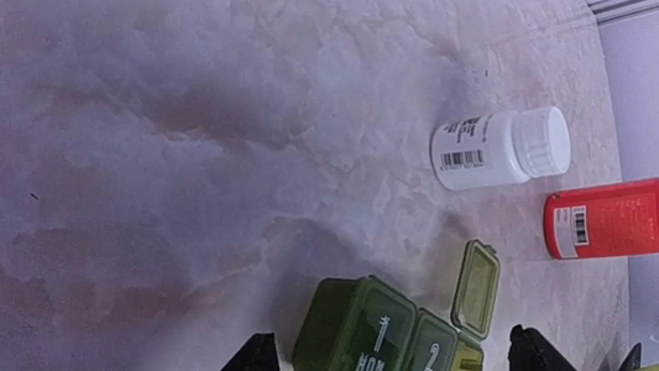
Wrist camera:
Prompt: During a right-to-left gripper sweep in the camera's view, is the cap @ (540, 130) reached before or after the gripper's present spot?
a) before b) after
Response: a)

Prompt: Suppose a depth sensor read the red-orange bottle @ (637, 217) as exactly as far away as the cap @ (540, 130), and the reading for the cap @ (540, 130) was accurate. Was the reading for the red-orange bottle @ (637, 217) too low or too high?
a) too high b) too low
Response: b)

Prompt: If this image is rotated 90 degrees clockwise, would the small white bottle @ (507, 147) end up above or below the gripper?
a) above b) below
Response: b)

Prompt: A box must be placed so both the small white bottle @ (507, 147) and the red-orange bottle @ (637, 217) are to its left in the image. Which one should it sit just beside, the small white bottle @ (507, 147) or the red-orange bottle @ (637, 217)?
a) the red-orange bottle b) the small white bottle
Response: a)

